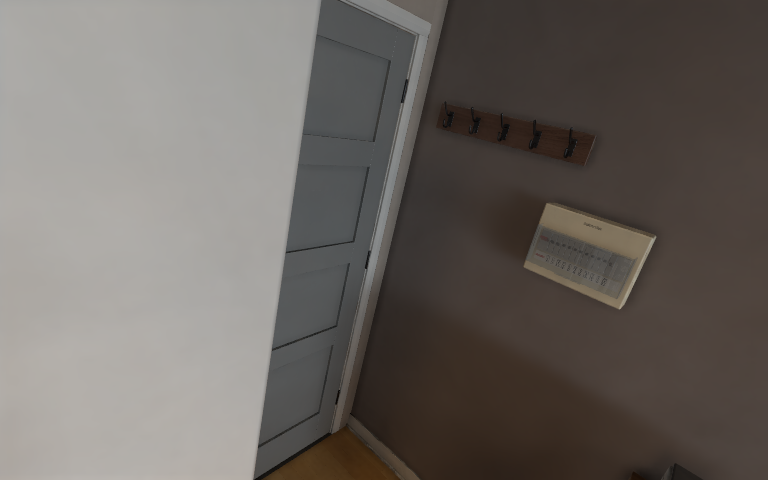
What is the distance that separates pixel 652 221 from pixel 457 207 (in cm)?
66.8

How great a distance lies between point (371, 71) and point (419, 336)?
1.15 meters

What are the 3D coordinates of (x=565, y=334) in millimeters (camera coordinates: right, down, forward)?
(640, 333, 1382)

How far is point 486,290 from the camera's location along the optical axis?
5.133 feet

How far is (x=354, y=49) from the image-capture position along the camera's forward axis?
1328mm

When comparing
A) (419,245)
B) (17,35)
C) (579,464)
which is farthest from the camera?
(419,245)

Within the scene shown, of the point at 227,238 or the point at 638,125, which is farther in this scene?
the point at 638,125

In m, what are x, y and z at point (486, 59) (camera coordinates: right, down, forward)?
(0.381, -0.670, 1.456)

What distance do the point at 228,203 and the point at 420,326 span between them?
4.913 feet

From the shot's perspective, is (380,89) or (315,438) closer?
(380,89)

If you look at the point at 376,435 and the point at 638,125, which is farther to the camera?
the point at 376,435

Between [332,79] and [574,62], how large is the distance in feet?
2.59

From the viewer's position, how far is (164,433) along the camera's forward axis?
0.46 meters

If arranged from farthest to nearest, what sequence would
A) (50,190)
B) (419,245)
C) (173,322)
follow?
(419,245)
(173,322)
(50,190)

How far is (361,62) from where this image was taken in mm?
1370

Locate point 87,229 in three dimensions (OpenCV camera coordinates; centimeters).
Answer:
(-24.7, -0.9, 32.7)

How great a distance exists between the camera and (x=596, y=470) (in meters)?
1.37

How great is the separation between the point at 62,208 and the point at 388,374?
183.0 centimetres

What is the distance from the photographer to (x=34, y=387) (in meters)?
0.34

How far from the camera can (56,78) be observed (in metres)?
0.28

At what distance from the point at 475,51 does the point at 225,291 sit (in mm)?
1390

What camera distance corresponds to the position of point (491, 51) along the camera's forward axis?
1.44m

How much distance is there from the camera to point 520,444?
1544 mm
